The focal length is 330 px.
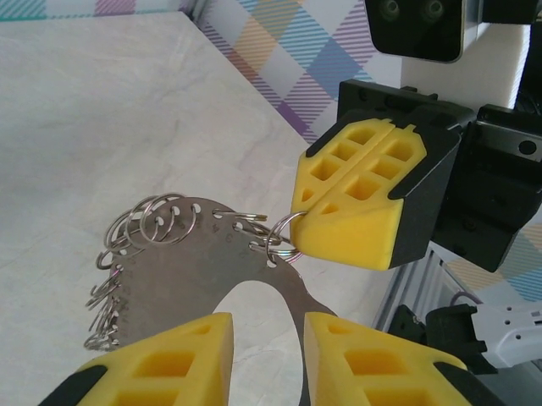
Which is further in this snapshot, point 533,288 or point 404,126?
point 533,288

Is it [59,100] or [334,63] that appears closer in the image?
[59,100]

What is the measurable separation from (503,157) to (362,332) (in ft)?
0.367

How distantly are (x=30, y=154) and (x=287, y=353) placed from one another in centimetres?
39.9

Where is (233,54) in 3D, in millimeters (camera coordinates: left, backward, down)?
(79, -794, -359)

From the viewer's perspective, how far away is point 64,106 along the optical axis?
450mm

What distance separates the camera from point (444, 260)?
735 mm

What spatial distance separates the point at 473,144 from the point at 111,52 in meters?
0.579

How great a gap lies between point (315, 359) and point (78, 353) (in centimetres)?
32.4

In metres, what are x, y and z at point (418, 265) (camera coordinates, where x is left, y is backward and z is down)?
(-0.315, -0.683, 0.126)

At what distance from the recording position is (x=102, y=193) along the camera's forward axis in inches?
16.25

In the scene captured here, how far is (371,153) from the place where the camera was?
134 millimetres

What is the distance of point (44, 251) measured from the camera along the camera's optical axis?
0.346 metres

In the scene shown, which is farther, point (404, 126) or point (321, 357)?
point (404, 126)

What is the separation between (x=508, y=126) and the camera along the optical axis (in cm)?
13.5

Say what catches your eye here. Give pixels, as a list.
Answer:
- keyring [273,240]

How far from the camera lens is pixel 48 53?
18.97 inches

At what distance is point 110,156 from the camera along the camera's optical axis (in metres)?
0.445
